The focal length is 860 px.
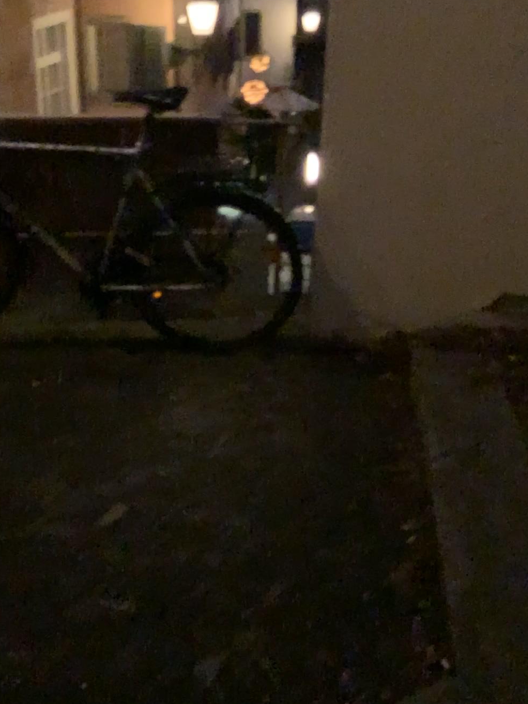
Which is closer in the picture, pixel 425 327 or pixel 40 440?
pixel 40 440

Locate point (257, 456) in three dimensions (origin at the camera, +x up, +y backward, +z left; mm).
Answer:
(-343, -2846, 23)

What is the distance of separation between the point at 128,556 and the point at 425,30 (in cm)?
203

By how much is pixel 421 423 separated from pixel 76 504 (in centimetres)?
118

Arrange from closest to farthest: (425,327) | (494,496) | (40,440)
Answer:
(494,496) → (40,440) → (425,327)

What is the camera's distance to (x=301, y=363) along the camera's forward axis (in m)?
3.45

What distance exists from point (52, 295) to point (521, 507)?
2131mm

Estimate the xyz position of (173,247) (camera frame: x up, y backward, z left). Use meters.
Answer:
(0.41, -3.40, 0.36)

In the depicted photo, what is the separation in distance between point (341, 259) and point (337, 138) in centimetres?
48

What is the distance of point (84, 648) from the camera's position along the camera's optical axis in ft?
6.68

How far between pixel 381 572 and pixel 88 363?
1589 millimetres

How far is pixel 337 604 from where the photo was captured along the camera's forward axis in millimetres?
2193

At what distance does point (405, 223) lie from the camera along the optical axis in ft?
10.9

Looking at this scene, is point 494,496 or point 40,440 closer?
point 494,496

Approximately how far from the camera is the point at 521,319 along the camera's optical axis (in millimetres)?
3442

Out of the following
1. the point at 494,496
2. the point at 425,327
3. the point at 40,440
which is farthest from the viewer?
the point at 425,327

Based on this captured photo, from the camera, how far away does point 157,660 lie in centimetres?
202

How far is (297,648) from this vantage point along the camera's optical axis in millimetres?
2061

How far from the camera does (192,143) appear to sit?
3.36m

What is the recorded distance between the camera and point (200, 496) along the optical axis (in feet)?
8.61

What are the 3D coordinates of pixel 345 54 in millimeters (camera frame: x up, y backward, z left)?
(1052, -3050, -287)

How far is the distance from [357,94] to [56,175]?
1.19 m
